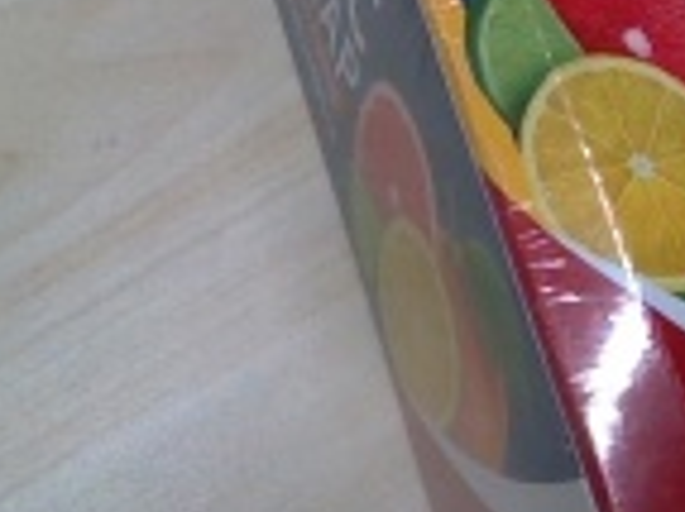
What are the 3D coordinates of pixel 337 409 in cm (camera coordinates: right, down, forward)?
(-0.1, 2.4, 16.3)

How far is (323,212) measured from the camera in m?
0.18

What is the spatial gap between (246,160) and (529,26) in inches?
2.56

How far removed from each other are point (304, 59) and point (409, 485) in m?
0.08

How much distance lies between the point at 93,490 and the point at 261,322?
37 mm

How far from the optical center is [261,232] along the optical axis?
0.17 m

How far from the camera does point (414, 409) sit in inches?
6.22

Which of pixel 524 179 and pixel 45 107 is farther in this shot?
pixel 45 107

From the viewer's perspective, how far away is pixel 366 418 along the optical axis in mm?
163

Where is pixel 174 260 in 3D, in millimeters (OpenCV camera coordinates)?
(-27, 1, 169)

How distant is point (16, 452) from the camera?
0.15 metres

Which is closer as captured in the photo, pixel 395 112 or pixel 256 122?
pixel 395 112

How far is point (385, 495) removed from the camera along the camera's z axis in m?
0.16

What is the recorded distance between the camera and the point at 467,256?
0.13 meters

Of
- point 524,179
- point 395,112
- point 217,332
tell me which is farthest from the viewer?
point 217,332

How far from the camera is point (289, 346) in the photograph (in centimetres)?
16.6

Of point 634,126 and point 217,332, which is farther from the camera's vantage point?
point 217,332

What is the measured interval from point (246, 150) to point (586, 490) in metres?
0.09

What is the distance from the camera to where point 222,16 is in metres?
0.19

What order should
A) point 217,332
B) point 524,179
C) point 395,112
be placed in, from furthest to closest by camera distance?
1. point 217,332
2. point 395,112
3. point 524,179

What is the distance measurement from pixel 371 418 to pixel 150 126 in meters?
0.06

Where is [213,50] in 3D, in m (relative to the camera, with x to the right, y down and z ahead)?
(-0.023, -0.036, 0.189)

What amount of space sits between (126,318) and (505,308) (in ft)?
0.22
